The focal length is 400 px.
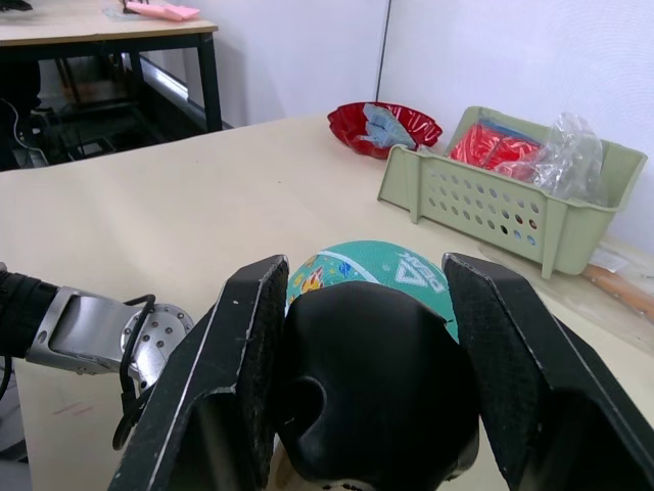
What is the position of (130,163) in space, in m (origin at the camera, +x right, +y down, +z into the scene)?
(-0.372, -0.152, 0.748)

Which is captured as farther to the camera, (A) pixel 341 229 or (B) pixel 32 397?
(A) pixel 341 229

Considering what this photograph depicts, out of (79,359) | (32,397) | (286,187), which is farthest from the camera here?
(286,187)

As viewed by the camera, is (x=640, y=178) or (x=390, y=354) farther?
(x=640, y=178)

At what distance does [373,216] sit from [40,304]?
1.508 feet

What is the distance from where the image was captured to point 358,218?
639 millimetres

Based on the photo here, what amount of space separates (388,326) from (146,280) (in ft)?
1.62

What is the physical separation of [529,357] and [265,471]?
4.6 centimetres

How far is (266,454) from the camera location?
0.07 metres

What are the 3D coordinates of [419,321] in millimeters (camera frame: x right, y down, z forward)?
(19, 16, 82)

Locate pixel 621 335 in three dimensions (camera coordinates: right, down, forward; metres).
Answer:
(0.356, 0.110, 0.474)

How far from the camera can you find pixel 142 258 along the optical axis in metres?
0.54

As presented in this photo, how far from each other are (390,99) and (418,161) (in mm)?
524

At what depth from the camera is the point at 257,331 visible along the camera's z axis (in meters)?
0.07

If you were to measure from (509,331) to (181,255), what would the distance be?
535 millimetres

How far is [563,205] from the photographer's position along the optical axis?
0.48m

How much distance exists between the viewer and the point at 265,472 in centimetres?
6.5

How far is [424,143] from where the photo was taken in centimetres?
78.8

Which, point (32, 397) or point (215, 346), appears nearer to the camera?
point (215, 346)

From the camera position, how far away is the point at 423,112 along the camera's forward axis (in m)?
0.96

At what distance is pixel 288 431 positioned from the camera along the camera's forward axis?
0.07m

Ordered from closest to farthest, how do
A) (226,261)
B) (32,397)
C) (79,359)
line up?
(79,359)
(32,397)
(226,261)

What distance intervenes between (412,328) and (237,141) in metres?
0.82
